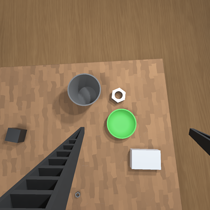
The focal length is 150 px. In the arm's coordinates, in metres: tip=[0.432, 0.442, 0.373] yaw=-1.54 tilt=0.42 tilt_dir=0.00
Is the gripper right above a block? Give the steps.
Block: at (145, 159)
Spot straight below the gripper: (112, 127)
Offset right in the image ≈ 0.088 m
Offset up in the image ≈ -0.084 m
Image right, in the arm's axes = (cos(yaw), sin(yaw)) = (cos(-1.54), sin(-1.54)) = (0.031, -1.000)
Image up, in the arm's axes = (-sin(yaw), cos(yaw)) = (1.000, 0.031)
Move = offset right · image right + offset up · image up = 0.088 · (0.031, -1.000) + (-0.084) · (1.000, 0.031) = (-0.081, -0.091) m
Goal = tip + move = (0.432, 0.442) + (-0.081, -0.091) = (0.351, 0.351) m
Distance to move = √((-0.081)² + (-0.091)²) = 0.122 m
Lined up (within 0.02 m)? 0.122 ≥ 0.02, so no
